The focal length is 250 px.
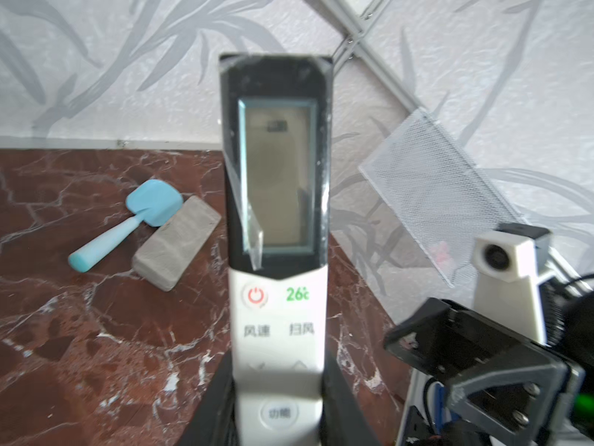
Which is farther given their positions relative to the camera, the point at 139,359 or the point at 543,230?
the point at 139,359

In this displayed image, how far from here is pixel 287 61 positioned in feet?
0.191

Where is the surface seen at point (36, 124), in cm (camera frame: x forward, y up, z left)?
(35.9, 14.2, 40.2)

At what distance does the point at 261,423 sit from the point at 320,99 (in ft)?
0.284

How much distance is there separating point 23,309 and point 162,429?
0.644 feet

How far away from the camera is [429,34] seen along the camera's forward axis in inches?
23.93

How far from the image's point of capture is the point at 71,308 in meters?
0.279

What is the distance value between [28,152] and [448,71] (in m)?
0.821

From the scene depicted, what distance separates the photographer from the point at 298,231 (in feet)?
0.217

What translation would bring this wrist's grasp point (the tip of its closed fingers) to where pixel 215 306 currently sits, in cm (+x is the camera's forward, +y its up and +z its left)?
(30.6, -7.6, 12.7)

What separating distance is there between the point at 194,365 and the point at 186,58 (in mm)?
478

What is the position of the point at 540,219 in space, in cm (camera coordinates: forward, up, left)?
(57.5, 0.7, -52.5)

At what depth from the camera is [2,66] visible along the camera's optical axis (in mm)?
290

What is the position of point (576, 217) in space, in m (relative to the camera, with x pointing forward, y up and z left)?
(0.548, 0.011, -0.570)

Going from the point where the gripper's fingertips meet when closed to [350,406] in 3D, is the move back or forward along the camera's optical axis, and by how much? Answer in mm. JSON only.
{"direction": "back", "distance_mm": 27}

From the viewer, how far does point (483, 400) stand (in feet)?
0.655

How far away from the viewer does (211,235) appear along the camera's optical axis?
18.50 inches

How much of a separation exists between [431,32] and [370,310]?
65.3 centimetres

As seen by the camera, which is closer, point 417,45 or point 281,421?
point 281,421

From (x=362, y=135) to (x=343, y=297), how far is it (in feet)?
1.404

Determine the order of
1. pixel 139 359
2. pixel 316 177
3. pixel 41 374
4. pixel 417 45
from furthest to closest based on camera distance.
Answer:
pixel 417 45 → pixel 139 359 → pixel 41 374 → pixel 316 177

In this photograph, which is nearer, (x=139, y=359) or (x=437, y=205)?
(x=139, y=359)

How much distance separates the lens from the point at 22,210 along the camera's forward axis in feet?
0.968

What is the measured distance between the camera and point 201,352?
349 mm

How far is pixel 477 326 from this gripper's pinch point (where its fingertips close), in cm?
20.8

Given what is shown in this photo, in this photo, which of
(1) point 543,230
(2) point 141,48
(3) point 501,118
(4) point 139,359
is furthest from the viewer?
(3) point 501,118

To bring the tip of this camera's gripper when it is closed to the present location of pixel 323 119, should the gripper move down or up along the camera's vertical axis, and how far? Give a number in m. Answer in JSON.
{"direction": "up", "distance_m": 0.074}
